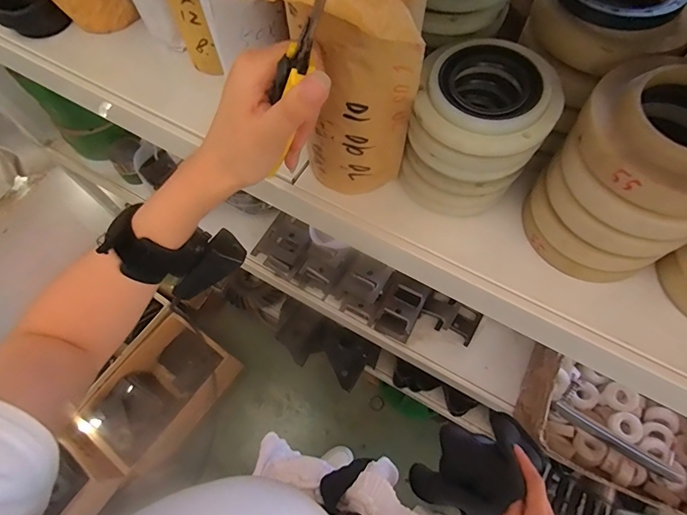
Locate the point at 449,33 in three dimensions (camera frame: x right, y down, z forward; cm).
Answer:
(7.9, -16.6, 30.2)

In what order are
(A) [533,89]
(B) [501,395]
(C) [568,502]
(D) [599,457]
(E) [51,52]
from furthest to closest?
(C) [568,502] → (B) [501,395] → (D) [599,457] → (E) [51,52] → (A) [533,89]

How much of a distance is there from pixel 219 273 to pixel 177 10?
263 mm

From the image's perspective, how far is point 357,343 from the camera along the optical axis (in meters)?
0.940

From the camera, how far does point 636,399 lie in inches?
22.61

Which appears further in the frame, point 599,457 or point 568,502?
point 568,502

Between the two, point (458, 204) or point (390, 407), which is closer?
point (458, 204)

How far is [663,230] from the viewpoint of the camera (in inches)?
10.22

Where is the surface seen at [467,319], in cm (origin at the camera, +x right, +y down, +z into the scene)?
(20.9, 10.4, 68.6)

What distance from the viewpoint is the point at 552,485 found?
34.30 inches

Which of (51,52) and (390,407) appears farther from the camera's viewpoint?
(390,407)

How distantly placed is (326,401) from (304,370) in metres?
0.126

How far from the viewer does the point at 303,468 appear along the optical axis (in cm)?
44.6

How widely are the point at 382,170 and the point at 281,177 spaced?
99 mm

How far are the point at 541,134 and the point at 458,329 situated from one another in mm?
448

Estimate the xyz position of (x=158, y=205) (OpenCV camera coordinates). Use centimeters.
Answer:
(-13.1, -3.7, 28.9)

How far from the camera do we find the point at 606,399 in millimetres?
596

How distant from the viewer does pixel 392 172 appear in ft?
1.228

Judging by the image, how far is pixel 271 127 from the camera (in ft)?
0.755

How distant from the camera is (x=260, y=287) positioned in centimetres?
105.4

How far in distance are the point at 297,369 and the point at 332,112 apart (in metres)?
1.194

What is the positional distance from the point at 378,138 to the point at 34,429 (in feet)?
0.930

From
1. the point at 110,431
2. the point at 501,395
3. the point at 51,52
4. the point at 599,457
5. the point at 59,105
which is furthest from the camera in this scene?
the point at 110,431
